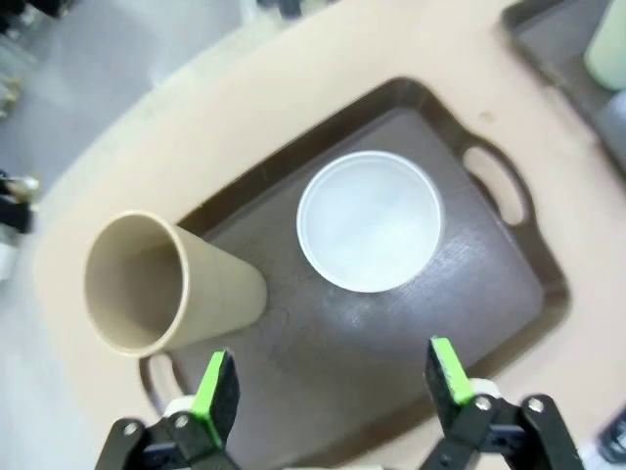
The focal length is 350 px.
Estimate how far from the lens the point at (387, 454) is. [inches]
11.6 inches
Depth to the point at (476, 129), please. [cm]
32.5 centimetres
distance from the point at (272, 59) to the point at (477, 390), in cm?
40.3 centimetres
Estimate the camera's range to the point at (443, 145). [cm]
32.6 centimetres
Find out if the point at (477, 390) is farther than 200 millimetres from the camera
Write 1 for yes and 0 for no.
0
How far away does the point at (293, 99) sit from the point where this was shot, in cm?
37.0 centimetres
